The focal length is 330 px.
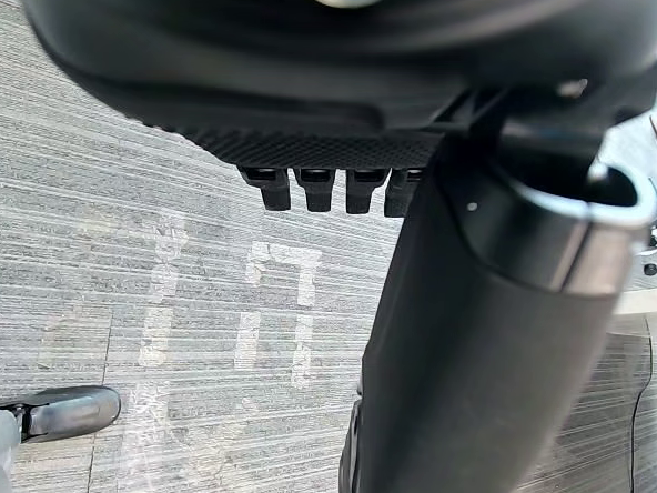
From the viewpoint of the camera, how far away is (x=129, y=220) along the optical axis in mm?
571

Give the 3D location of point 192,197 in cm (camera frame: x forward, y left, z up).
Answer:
(63.5, 25.4, 9.2)

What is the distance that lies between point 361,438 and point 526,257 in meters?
0.048

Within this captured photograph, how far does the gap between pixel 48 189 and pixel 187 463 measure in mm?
489

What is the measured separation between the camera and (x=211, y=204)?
65.1 cm

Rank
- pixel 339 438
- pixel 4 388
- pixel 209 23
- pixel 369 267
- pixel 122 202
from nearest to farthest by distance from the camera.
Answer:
1. pixel 209 23
2. pixel 4 388
3. pixel 122 202
4. pixel 339 438
5. pixel 369 267

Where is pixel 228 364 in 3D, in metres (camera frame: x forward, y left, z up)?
(0.607, 0.185, -0.219)

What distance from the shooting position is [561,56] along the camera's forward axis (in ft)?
0.134

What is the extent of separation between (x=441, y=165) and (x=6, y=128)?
2.300 ft

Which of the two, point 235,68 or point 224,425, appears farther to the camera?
point 224,425

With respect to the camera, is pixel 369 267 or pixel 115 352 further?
pixel 369 267

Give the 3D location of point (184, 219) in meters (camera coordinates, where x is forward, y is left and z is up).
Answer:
(0.619, 0.262, 0.049)

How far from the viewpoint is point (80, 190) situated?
0.545 metres

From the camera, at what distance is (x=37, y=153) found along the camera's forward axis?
52.6 cm

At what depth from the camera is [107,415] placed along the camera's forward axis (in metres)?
0.489

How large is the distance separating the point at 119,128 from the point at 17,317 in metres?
0.337

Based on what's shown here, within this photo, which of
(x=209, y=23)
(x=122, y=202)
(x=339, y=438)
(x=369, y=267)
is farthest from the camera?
(x=369, y=267)

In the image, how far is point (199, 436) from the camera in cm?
55.8

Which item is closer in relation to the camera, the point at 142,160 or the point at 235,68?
the point at 235,68

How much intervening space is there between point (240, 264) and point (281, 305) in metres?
0.119

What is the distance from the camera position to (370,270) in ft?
2.723

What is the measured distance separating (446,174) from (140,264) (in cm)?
61.5

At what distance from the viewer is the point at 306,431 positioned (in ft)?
2.149
